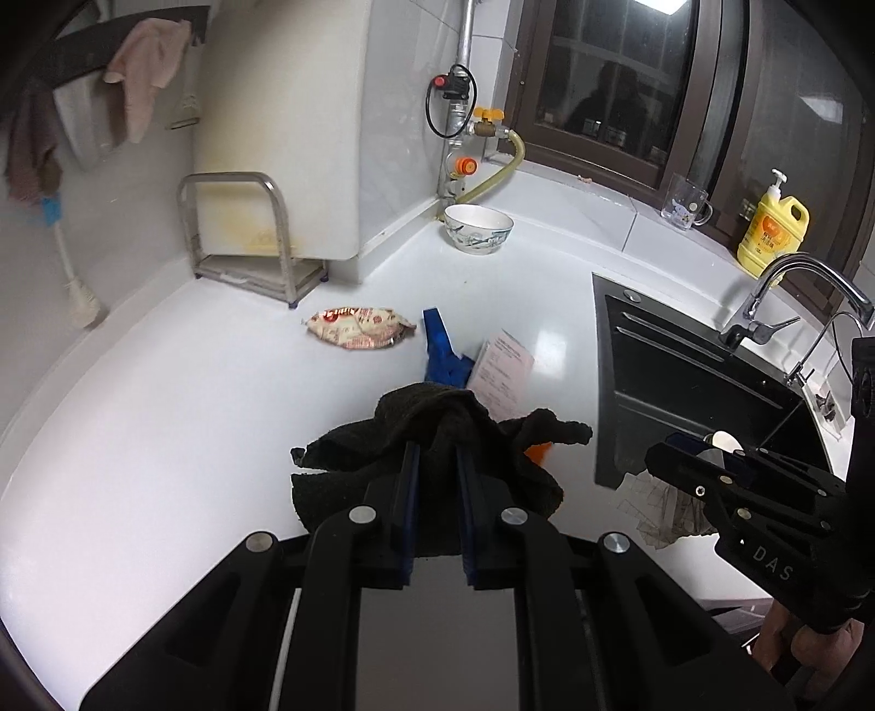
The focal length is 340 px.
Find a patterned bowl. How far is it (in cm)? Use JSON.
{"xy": [479, 228], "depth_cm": 47.4}
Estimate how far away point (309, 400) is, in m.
0.289
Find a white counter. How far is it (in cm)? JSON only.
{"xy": [164, 438], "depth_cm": 22.9}
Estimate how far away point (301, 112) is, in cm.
24.0
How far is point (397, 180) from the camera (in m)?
0.435
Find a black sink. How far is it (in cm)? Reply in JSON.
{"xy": [689, 383], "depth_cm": 40.5}
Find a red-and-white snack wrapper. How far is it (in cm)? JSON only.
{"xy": [359, 327], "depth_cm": 33.8}
